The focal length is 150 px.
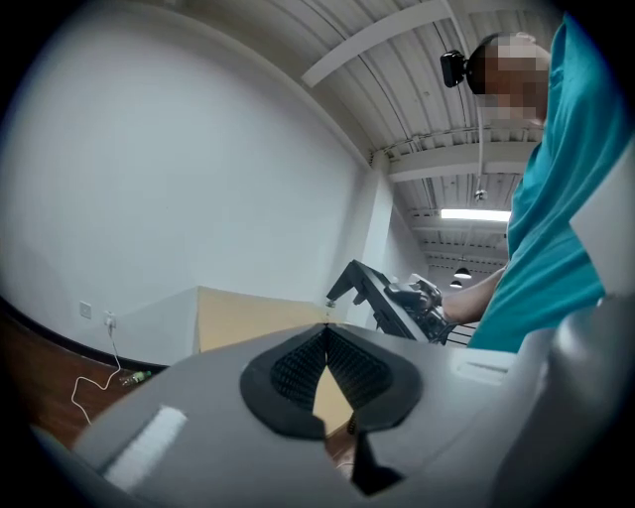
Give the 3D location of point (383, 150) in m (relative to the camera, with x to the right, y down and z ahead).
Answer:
(0.864, -1.400, 1.712)

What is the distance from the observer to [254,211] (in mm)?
964

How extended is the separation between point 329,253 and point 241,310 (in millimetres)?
1018

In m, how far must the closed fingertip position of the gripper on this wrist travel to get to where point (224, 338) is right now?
0.47

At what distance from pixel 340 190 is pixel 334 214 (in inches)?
11.57

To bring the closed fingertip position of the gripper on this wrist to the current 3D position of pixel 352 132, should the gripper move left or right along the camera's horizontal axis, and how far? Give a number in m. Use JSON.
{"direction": "right", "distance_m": 0.368}

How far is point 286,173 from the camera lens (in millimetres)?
1085

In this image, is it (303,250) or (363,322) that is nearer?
(303,250)

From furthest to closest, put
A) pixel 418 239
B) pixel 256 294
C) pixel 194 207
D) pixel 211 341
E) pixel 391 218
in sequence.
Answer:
pixel 418 239
pixel 391 218
pixel 256 294
pixel 194 207
pixel 211 341

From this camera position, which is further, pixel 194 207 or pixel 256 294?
pixel 256 294

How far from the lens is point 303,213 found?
124.2cm

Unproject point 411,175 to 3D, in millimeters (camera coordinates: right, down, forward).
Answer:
(1166, -999, 1613)

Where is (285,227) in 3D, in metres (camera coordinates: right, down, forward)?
(-0.268, -0.200, 1.141)

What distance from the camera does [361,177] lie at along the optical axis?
5.813 feet

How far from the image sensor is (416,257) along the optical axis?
3.83 meters

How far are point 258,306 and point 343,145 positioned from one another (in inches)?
70.89

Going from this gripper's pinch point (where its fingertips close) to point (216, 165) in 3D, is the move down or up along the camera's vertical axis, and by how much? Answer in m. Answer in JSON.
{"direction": "up", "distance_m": 0.606}

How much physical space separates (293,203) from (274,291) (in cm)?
71.2

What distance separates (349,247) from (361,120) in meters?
1.56

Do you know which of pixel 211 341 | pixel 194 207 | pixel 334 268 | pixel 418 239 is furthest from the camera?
pixel 418 239

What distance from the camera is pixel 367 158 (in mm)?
1701

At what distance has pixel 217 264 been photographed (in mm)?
836

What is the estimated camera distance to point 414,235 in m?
3.48

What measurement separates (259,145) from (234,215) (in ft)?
1.81

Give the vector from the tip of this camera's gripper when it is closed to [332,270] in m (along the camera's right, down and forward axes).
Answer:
(0.131, 0.127, 1.460)

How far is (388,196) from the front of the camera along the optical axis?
6.031 feet

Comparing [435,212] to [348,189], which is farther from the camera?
[435,212]
